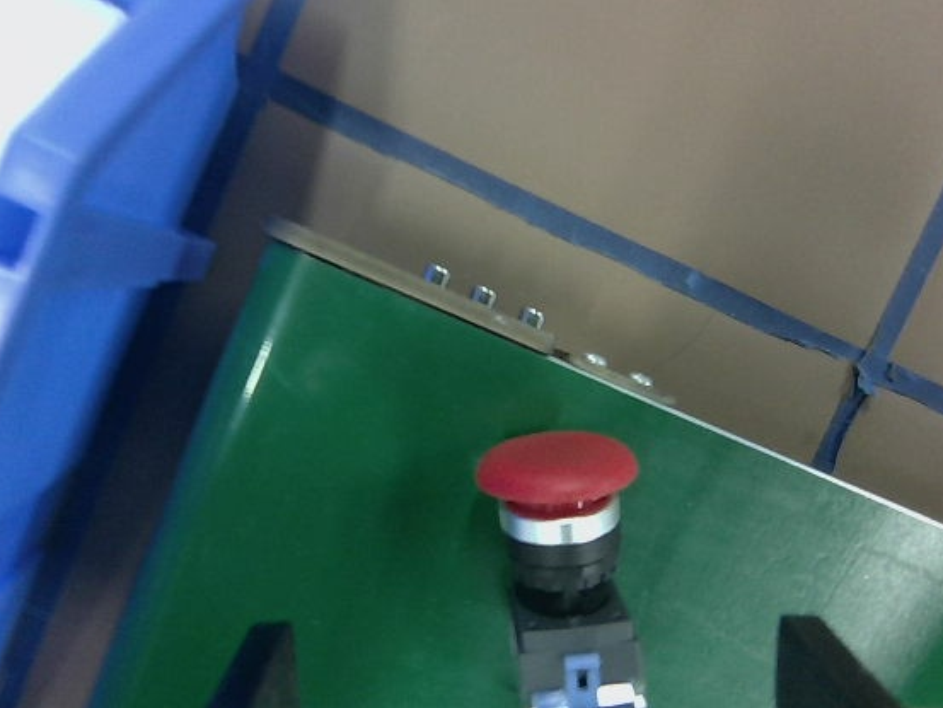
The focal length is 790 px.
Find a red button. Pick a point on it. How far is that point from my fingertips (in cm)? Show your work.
Where the fingertips would meet: at (529, 639), depth ≈ 16.0 cm
Red button: at (556, 473), depth ≈ 20.6 cm
Forward = object depth − fingertip depth = 20.6 − 16.0 = 4.6 cm
Right of the fingertips ≈ 1.1 cm
Down from the fingertips ≈ -2.7 cm
Straight-line distance = √(forward² + right² + down²) = √(4.6² + 1.1² + (-2.7)²) = 5.4 cm
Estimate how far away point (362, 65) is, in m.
0.265
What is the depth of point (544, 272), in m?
0.280
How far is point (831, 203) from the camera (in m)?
0.291
